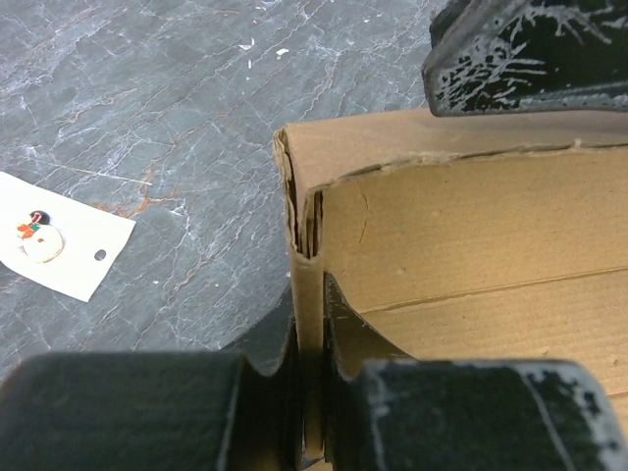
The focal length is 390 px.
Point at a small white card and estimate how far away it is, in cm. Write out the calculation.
Pixel: (90, 231)
Edges: (36, 281), (67, 199)
Size in the image = sqrt((67 - 36)**2 + (281 - 199)**2) = 88 px
Actual size ~ 4.5 cm
Distance from the camera = focal length * actual size / size in the image = 390 * 4.5 / 88 = 19.9 cm
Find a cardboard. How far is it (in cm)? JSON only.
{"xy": [472, 235], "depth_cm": 17.3}
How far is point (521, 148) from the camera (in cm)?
8.2
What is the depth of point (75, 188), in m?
0.21
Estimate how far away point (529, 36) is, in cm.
6.2
